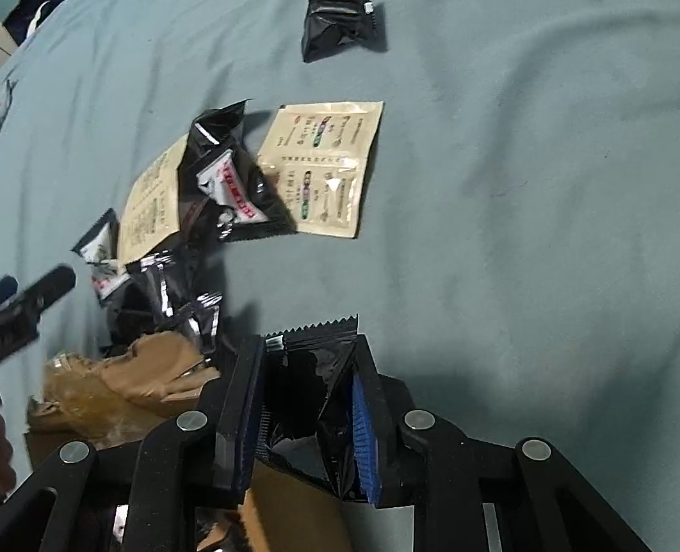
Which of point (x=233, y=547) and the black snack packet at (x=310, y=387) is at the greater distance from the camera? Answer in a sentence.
Comparing point (x=233, y=547) with the black snack packet at (x=310, y=387), the object at greater depth is point (x=233, y=547).
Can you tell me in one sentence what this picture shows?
A black gripper with blue-lined jaws holds a shiny black packet above a pale blue-green cloth, with more black packets, two cream-coloured packets and an open cardboard box nearby.
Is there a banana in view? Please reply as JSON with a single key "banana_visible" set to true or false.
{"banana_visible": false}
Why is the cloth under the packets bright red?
The cloth isn't red; it's a pale blue-green.
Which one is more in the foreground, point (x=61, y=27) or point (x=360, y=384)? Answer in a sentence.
For point (x=61, y=27) versus point (x=360, y=384), closer to the camera is point (x=360, y=384).
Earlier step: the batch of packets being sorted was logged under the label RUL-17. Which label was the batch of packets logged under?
The batch was logged under the label RUL-17.
